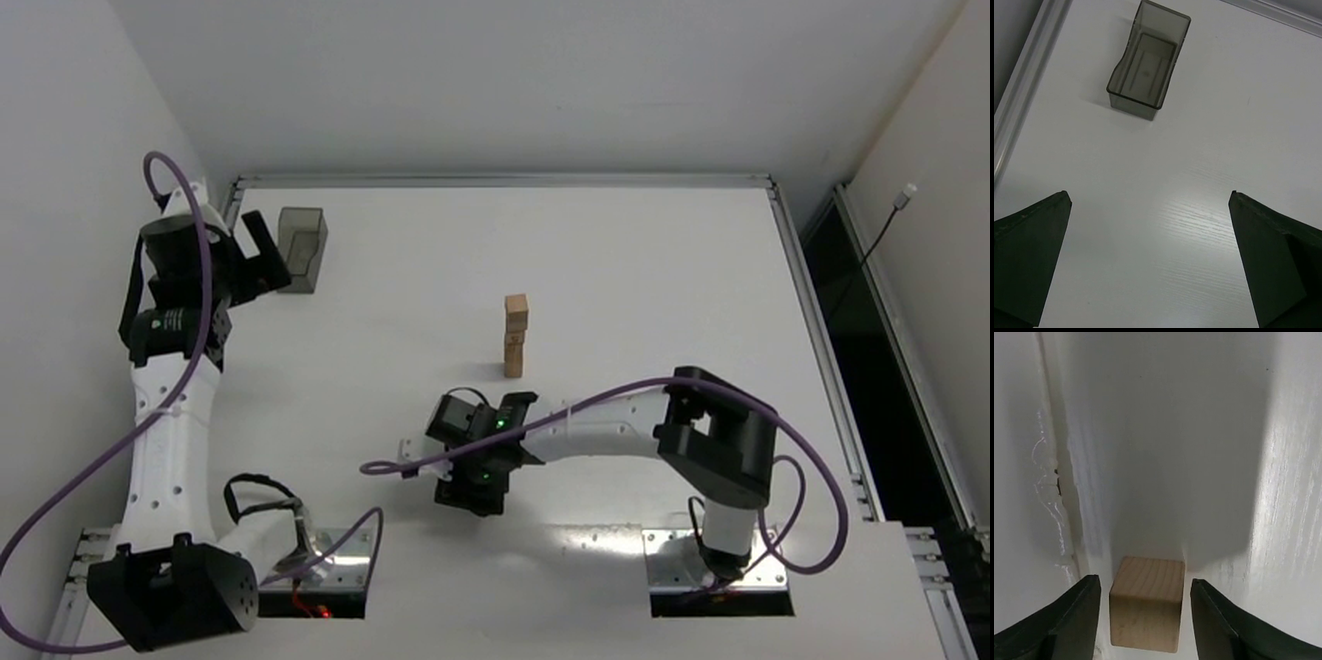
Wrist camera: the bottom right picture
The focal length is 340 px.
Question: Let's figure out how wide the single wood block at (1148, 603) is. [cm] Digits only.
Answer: 2.8

